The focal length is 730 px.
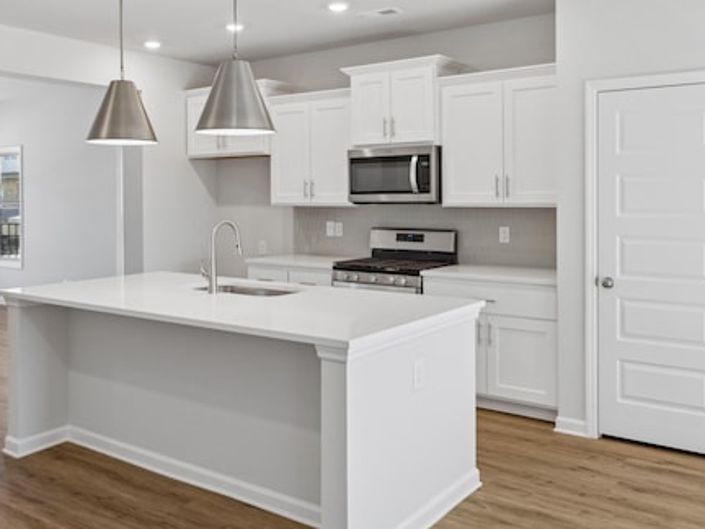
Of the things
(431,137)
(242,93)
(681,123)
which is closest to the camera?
(242,93)

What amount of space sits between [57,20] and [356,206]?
8.30 ft

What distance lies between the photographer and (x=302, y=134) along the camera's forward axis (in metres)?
5.59

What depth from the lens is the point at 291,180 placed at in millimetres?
5710

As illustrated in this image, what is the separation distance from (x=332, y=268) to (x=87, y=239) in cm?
390

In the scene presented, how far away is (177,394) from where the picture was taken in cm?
346

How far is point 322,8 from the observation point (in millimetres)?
4667

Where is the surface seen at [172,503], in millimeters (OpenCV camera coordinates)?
(-797, 1054, 3193)

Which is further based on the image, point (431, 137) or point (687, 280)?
point (431, 137)

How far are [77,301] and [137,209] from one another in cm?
262

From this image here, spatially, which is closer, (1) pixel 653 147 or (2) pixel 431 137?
(1) pixel 653 147

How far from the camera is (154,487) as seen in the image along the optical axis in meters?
3.37

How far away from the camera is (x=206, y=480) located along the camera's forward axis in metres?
3.36

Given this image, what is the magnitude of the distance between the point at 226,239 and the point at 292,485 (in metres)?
3.77

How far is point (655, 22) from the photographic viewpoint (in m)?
3.88

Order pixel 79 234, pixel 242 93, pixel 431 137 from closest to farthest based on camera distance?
pixel 242 93 < pixel 431 137 < pixel 79 234

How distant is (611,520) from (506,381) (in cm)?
149

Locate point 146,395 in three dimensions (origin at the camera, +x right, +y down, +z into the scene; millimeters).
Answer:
(-1031, 655, 3596)

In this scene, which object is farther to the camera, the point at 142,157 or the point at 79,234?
the point at 79,234

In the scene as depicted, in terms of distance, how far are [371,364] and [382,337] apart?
4.3 inches

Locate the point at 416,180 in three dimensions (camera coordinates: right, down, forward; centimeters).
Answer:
(43, -57, 492)

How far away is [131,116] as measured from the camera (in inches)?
139

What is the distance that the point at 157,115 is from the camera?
5.95 metres
